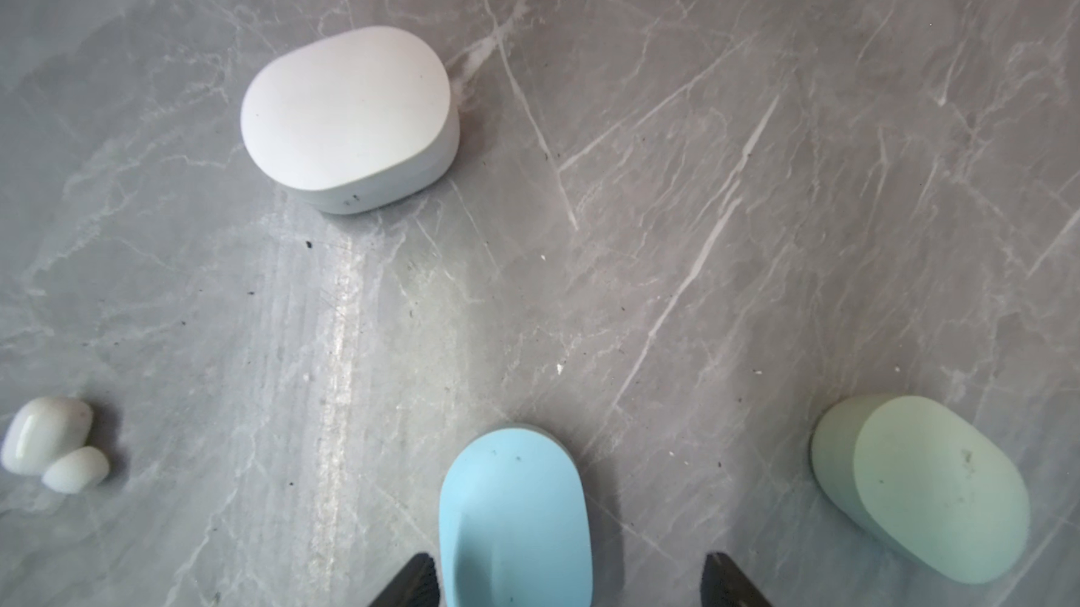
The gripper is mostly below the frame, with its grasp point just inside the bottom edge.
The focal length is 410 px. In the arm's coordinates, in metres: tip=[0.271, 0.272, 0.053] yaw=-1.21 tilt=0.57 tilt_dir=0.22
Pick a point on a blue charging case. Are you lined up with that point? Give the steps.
Blue charging case: at (512, 517)
Spot straight below the gripper: (559, 543)
Gap right in the image ≈ -0.013 m
Gap up in the image ≈ 0.007 m
Image right, in the arm's axes = (cos(yaw), sin(yaw)) = (cos(-1.21), sin(-1.21)) = (0.353, -0.936)
Image up, in the arm's axes = (-sin(yaw), cos(yaw)) = (0.936, 0.353)
Move = gap right × image right + gap up × image up = -0.013 × (0.353, -0.936) + 0.007 × (0.936, 0.353) = (0.002, 0.015) m
New position = tip + move = (0.271, 0.272) + (0.002, 0.015) = (0.273, 0.287) m
Distance to move = √(0.002² + 0.015²) = 0.015 m
Lined up (within 0.02 m)? 0.015 < 0.02, so yes
